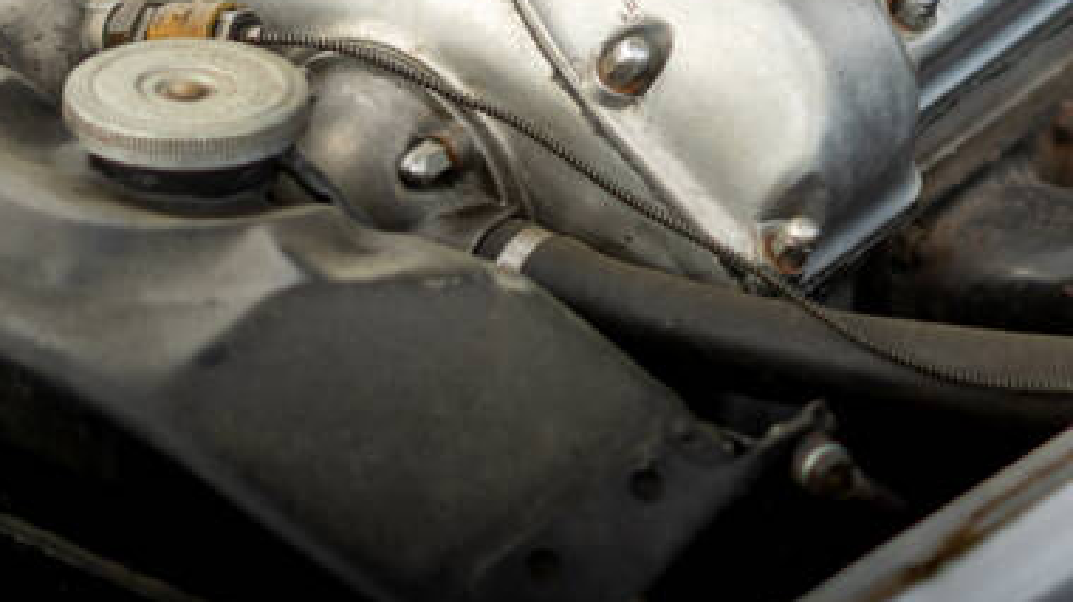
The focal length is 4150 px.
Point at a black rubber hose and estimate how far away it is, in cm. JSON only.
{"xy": [837, 357], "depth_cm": 118.8}
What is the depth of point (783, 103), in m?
1.23
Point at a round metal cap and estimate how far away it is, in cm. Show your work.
Location: (187, 105)
Edge pixels: (60, 105), (312, 105)
Apparent size = 312 − 60 = 252 px
Actual size ≈ 7.0 cm
Depth = focal length × actual size ÷ apparent size = 4150 × 7.0 ÷ 252 = 115.3 cm
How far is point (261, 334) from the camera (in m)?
1.11
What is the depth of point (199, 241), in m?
1.13
